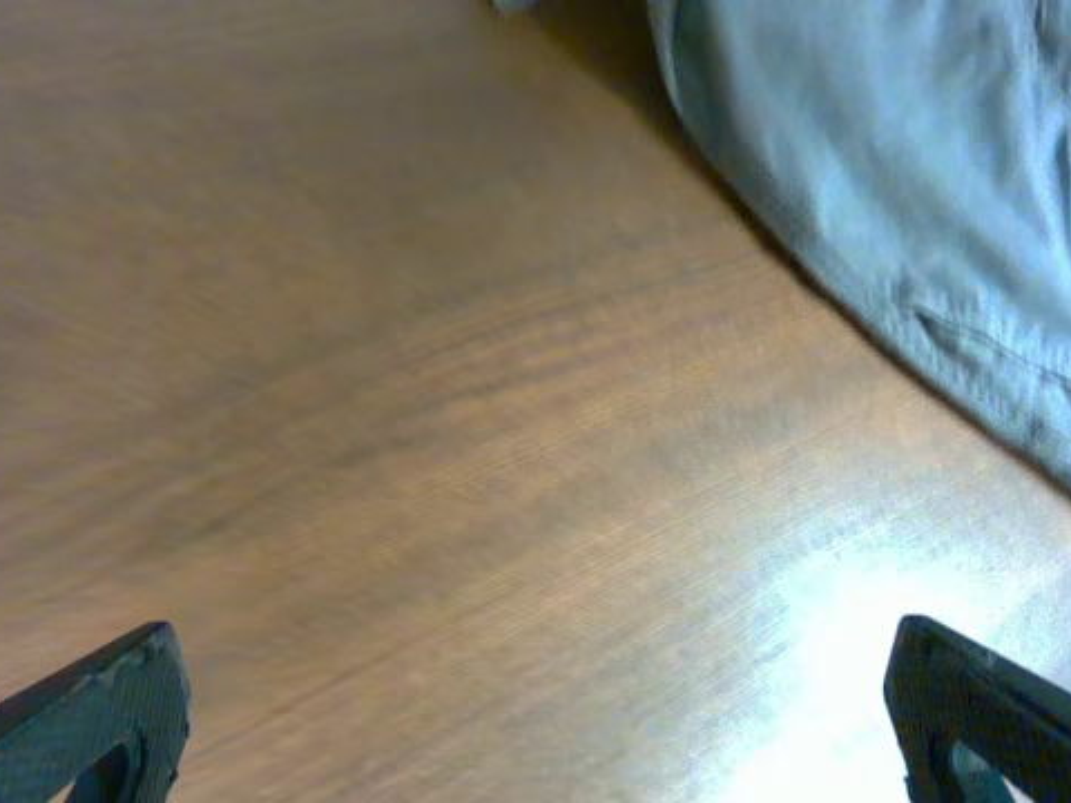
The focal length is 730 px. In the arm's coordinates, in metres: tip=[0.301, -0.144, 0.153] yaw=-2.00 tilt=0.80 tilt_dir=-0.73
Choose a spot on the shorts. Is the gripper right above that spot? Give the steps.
Shorts: at (987, 246)
Spot straight below the gripper: (400, 637)
Offset right in the image ≈ 0.299 m
Offset up in the image ≈ 0.200 m
Image right, in the arm's axes = (cos(yaw), sin(yaw)) = (cos(-2.00), sin(-2.00)) = (-0.416, -0.909)
Image up, in the arm's axes = (-sin(yaw), cos(yaw)) = (0.909, -0.416)
Move = offset right · image right + offset up · image up = 0.299 · (-0.416, -0.909) + 0.200 · (0.909, -0.416) = (0.057, -0.355) m
New position = tip + move = (0.301, -0.144) + (0.057, -0.355) = (0.358, -0.499) m
Distance to move = √(0.057² + (-0.355)²) = 0.360 m
Lined up (within 0.02 m)? 0.360 ≥ 0.02, so no
